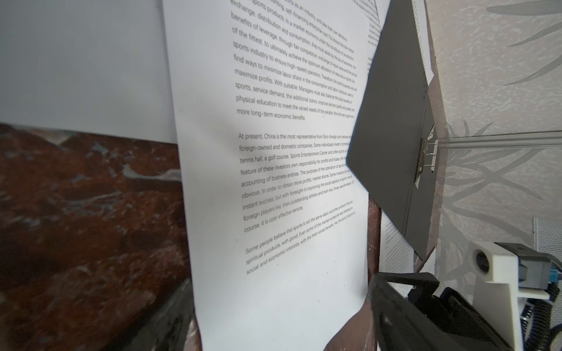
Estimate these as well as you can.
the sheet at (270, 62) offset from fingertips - Left 0.005 meters; up 0.091 meters; forward 0.079 meters
